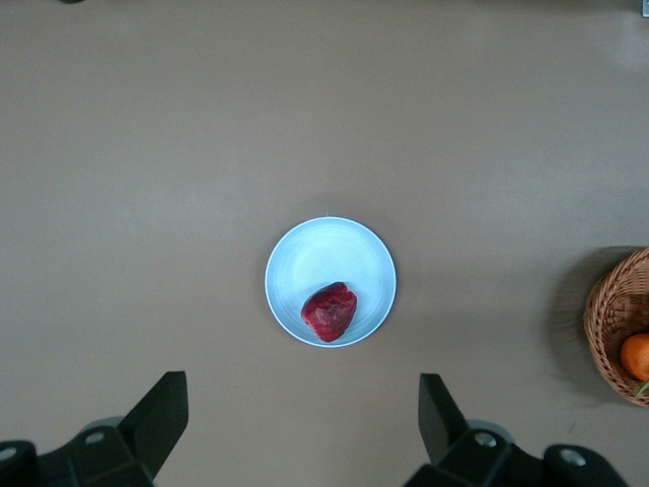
Does the apple measure less than 10 cm in width?
a) Yes
b) No
Answer: a)
Measured from the camera's view, what's the offset of the apple at pixel (329,311) from the plate at pixel (325,254) in left/right, up/down and forward/back?
a) right: 0.6 cm / down: 7.8 cm / back: 7.4 cm
b) right: 0.6 cm / up: 7.8 cm / back: 7.4 cm
Answer: a)
